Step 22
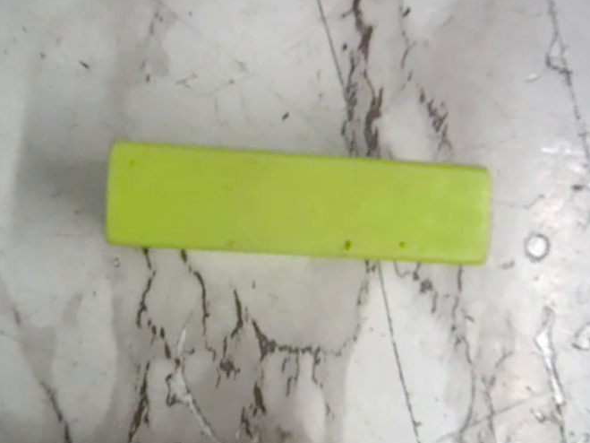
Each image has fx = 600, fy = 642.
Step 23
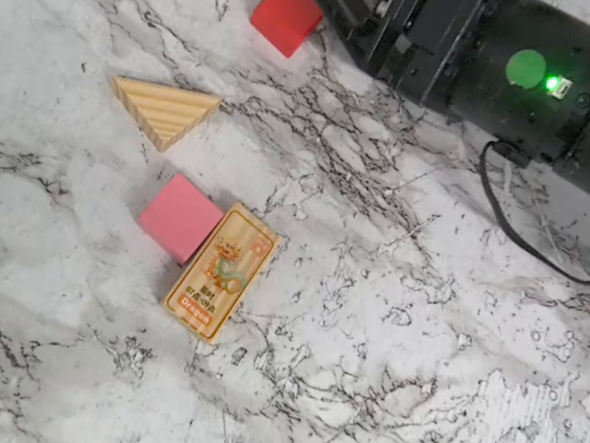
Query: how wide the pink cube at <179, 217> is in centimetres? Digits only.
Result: 3.0
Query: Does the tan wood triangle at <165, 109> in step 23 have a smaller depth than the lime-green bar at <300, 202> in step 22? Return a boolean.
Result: False
